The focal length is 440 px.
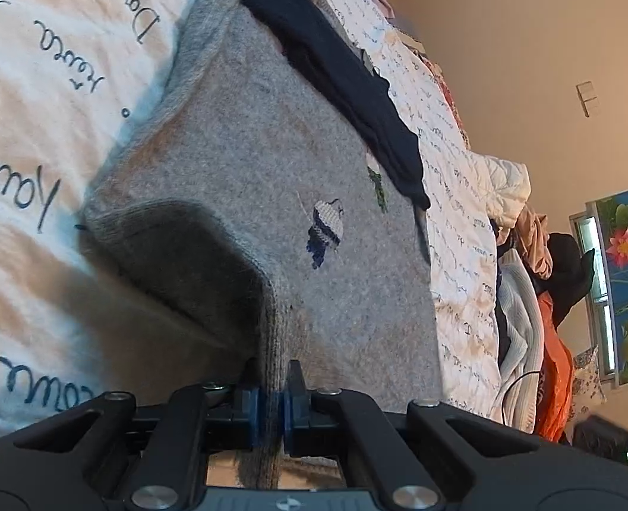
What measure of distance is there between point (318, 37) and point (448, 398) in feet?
1.341

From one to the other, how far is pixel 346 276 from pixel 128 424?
246 millimetres

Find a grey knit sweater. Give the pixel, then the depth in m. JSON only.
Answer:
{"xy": [292, 163], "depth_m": 0.296}

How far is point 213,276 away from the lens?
0.473ft

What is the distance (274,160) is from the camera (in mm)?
275

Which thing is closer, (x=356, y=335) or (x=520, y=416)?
(x=356, y=335)

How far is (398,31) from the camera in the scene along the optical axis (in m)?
1.306

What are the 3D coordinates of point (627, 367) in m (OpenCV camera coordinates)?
(1.940, 0.667, 2.152)

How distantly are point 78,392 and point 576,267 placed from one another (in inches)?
56.88

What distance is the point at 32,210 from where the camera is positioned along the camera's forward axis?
0.125m

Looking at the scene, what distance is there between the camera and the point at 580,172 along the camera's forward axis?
1990 mm

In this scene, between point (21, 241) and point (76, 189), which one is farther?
point (76, 189)

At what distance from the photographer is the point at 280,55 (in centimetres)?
32.3

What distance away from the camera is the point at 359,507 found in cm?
5.8

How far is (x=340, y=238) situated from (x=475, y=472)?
10.61 inches

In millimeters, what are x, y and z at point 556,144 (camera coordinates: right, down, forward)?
(1258, -572, 1993)

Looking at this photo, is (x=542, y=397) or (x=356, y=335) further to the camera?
(x=542, y=397)

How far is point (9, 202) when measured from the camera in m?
0.117

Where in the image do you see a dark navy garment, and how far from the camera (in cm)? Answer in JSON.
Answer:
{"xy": [322, 44], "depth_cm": 37.8}
